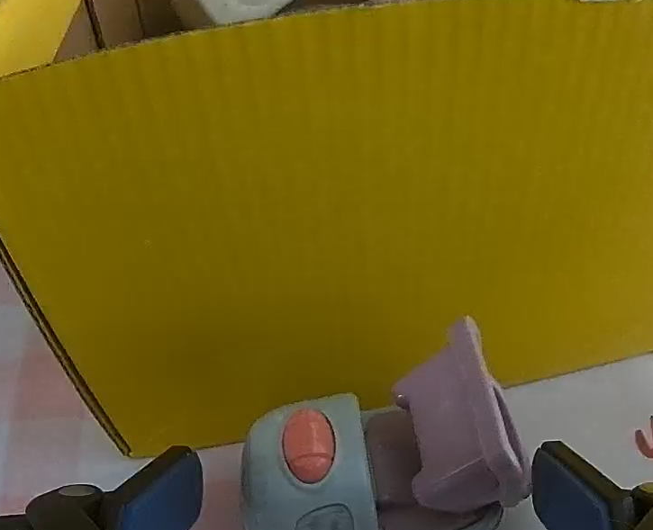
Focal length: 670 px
Prompt: In three-dimensional space, how far apart are point (347, 275) and the point near (379, 487)?
Response: It's about 0.044 metres.

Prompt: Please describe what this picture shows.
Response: A pastel plastic toy lies between two dark blue gripper fingers, in front of a large yellow cardboard box on a pale surface with pink checks.

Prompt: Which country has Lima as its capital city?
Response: Lima is the capital city of Peru.

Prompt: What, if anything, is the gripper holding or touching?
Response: The gripper does not appear to be holding anything, as its fingers are open on either side of a toy.

Prompt: Estimate depth: the point near (379, 487).
Response: Roughly 0.133 metres.

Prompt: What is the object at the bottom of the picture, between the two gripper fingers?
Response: A pastel blue and purple plastic toy

